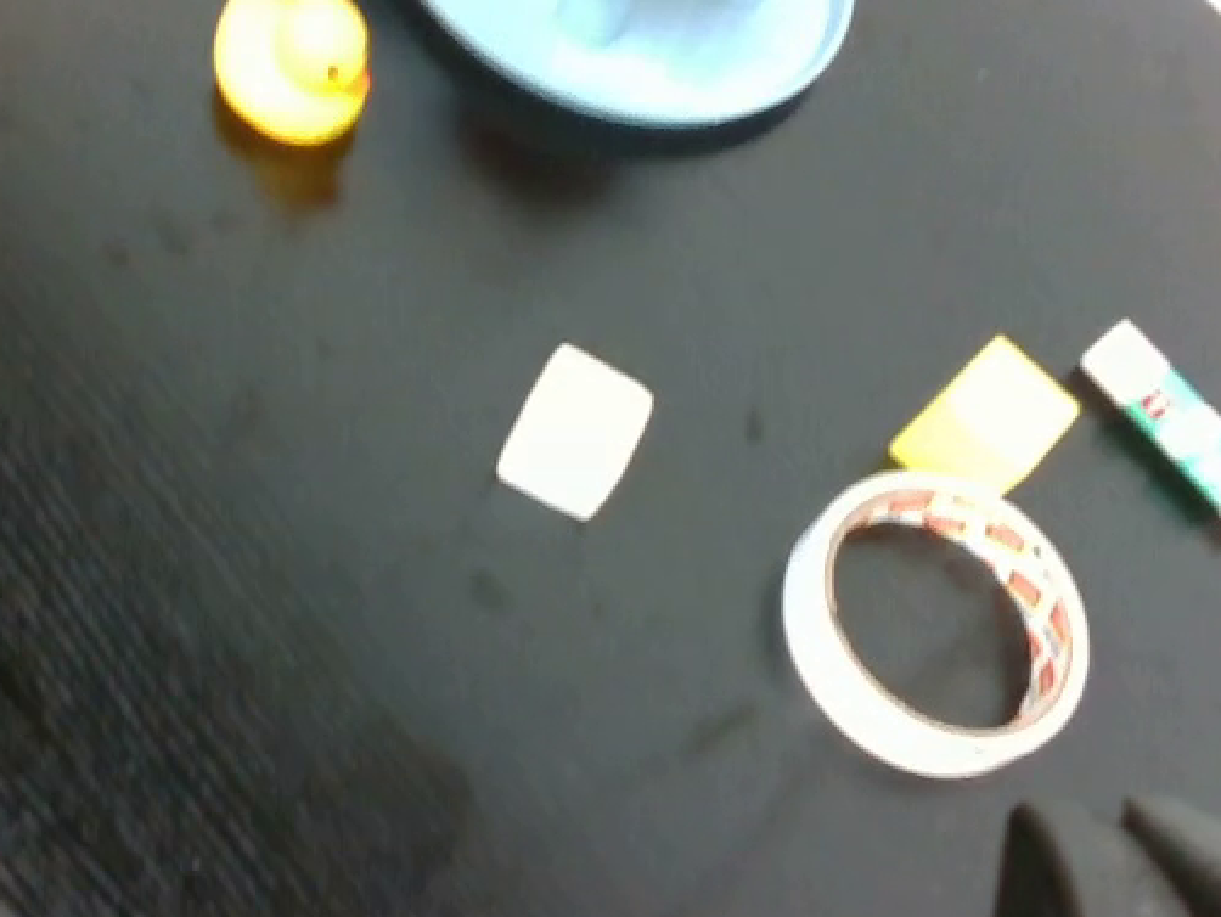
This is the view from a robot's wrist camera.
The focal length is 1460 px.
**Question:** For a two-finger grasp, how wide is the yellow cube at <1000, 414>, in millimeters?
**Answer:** roughly 46 mm

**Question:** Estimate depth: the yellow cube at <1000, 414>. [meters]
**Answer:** roughly 0.491 m

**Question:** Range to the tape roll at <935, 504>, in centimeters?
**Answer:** roughly 49.3 cm

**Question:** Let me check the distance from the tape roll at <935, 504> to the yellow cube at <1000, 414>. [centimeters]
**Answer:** roughly 3.7 cm

